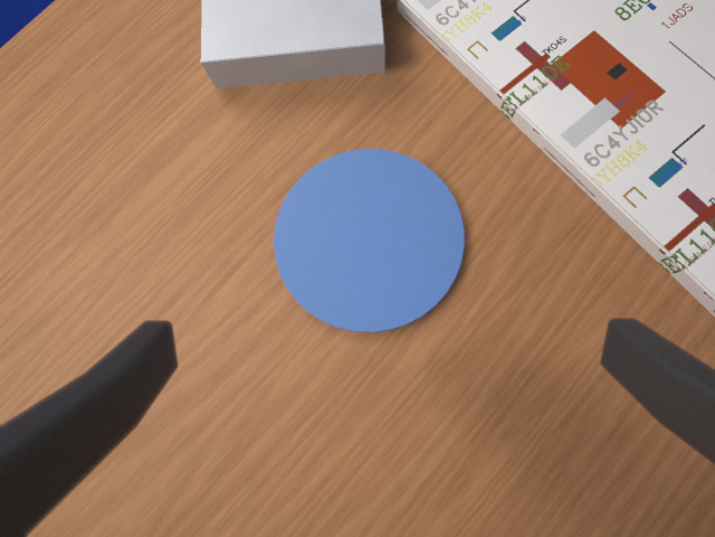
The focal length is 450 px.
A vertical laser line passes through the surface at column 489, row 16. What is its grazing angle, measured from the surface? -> Approximately 90 deg.
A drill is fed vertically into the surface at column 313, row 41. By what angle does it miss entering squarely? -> Approximately 0 deg.
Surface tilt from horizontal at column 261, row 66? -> Approximately 90 deg.
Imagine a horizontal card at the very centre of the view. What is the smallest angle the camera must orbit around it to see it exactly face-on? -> Approximately 13 deg.
